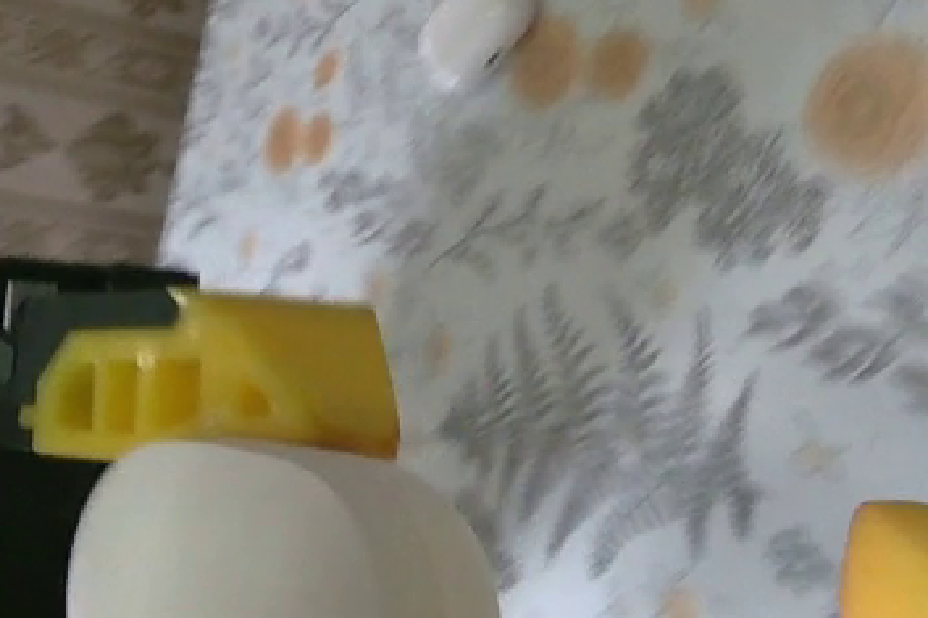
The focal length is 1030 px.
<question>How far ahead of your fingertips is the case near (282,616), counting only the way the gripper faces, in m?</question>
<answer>The case near (282,616) lies ahead of the gripper tips, along the gripper axis, by 0.011 meters.</answer>
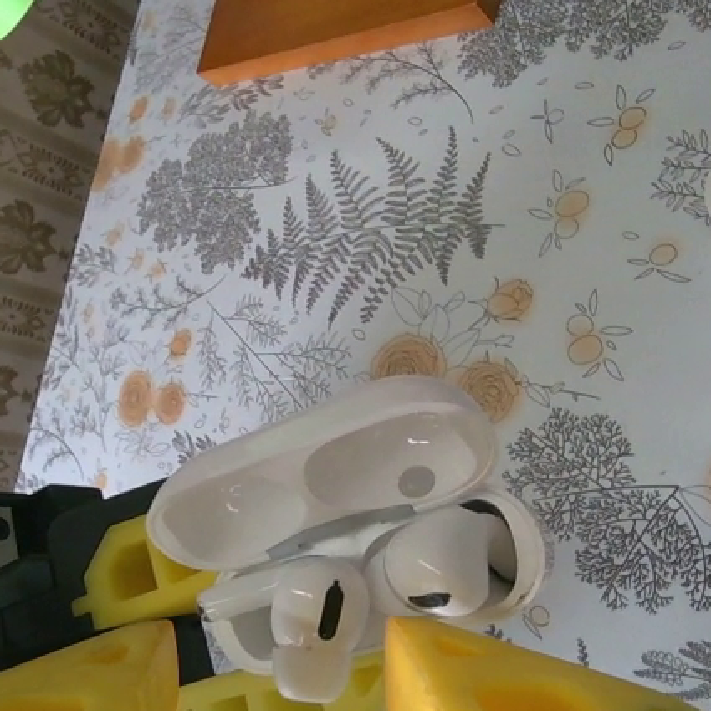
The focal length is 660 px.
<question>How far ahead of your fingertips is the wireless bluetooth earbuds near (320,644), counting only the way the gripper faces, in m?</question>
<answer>The wireless bluetooth earbuds near (320,644) lies ahead of the gripper tips, along the gripper axis, by 0.008 meters.</answer>
